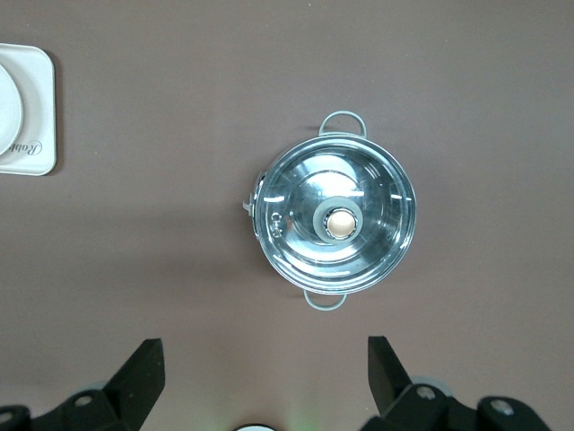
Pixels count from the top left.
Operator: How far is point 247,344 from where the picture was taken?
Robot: approx. 27.1 inches
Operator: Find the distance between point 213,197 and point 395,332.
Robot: approx. 17.4 inches
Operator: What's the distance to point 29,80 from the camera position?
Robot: approx. 23.8 inches
